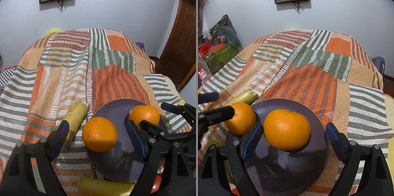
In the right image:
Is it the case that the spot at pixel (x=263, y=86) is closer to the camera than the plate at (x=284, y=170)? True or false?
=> false
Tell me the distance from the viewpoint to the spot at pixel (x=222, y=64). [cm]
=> 79.7 cm
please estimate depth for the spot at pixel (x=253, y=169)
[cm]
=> 11.3 cm
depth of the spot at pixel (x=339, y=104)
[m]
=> 0.183 m
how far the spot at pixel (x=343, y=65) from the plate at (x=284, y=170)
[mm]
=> 328 mm
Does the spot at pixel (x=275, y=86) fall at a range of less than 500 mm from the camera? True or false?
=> true
